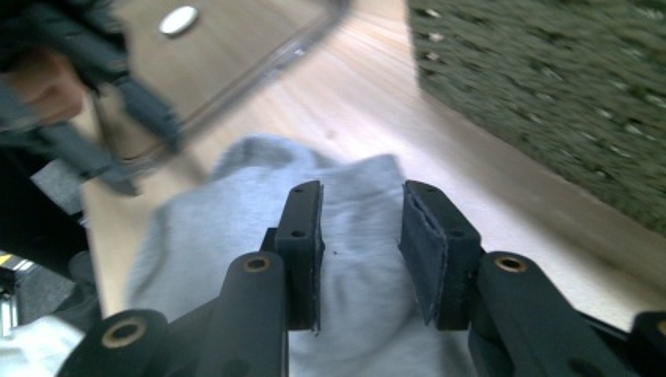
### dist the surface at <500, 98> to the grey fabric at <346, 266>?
0.089 m

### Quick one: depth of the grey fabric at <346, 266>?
0.132 m

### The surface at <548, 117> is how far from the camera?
0.118 m

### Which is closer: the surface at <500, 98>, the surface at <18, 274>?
the surface at <500, 98>

